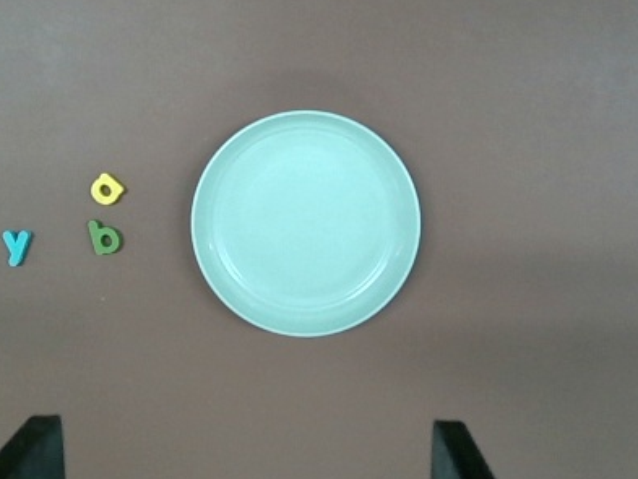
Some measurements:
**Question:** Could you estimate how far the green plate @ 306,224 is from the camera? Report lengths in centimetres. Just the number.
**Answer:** 56.6

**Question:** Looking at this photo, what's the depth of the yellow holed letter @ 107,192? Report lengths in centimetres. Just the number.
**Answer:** 56.5

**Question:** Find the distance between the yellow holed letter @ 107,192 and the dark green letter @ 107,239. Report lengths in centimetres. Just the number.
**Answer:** 4.4

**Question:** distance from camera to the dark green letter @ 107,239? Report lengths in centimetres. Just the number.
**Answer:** 57.2

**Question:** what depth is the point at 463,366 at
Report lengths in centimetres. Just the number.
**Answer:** 59.7

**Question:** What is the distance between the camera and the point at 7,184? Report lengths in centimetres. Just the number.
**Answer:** 56.1

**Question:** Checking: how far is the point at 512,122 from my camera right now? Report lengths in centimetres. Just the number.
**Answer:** 55.9

